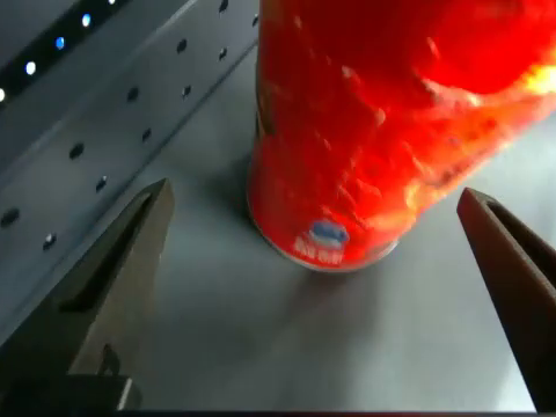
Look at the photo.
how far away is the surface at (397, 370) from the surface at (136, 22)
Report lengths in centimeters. Roughly 14.8 cm.
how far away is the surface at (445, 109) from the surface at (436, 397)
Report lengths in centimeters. Roughly 11.2 cm.
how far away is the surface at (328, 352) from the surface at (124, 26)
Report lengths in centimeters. Roughly 12.7 cm.
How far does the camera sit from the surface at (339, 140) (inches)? Depth: 3.3 in.
